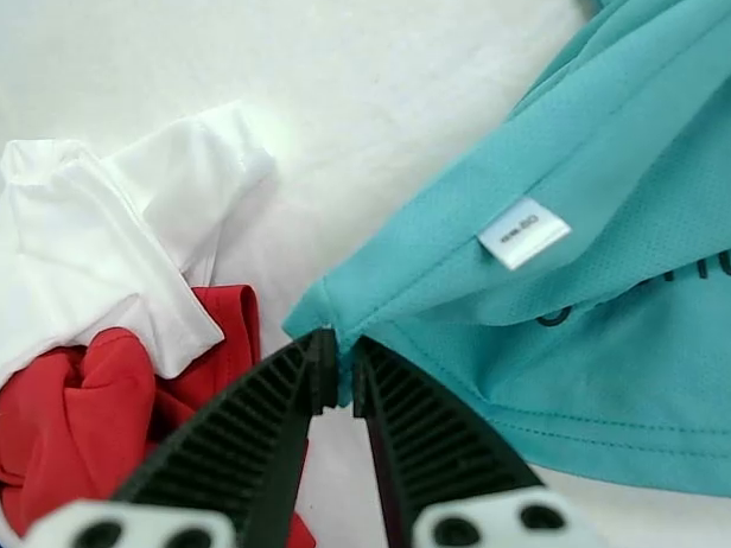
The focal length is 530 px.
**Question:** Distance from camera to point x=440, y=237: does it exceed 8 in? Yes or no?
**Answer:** No

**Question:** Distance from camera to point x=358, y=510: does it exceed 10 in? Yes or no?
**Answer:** No

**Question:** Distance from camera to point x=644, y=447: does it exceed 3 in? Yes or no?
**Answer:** Yes

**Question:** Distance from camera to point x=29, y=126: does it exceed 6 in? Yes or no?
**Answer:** Yes

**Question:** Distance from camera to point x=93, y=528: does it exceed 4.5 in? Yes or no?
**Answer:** No

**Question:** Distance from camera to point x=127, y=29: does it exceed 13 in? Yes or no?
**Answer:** No

